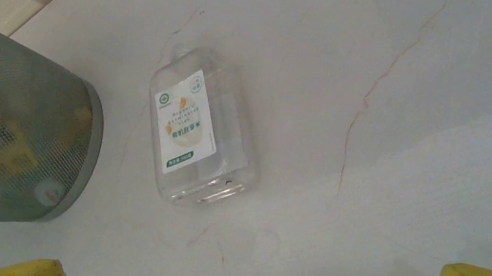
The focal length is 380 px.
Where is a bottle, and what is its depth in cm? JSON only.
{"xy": [203, 154], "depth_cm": 32.4}
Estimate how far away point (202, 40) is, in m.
0.433
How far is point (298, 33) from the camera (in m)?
0.367
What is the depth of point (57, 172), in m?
0.452
